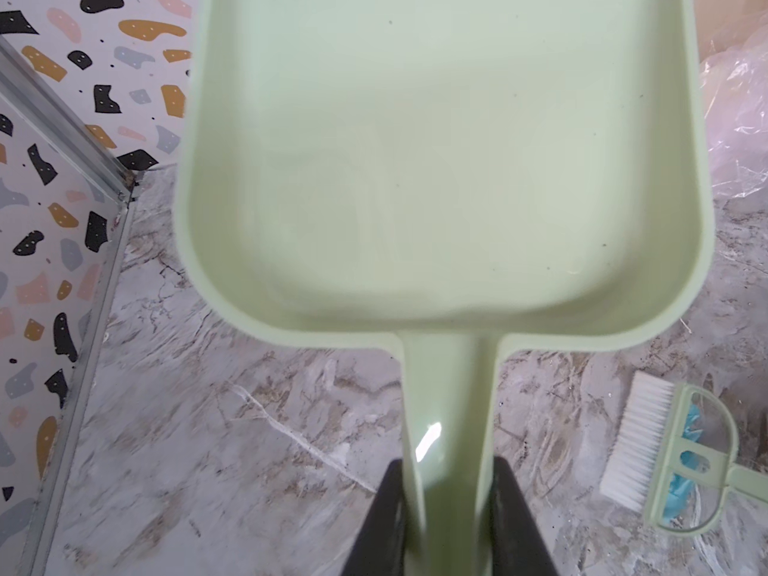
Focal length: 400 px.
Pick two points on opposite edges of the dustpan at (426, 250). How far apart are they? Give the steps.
Real size: about 11.4 cm
Opposite edges: (176, 234), (707, 270)
Size in pixels = sqrt((707 - 176)^2 + (270 - 234)^2) = 532 px
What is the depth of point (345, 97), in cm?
11.4
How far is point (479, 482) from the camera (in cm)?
7.6
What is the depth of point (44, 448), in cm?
43.0
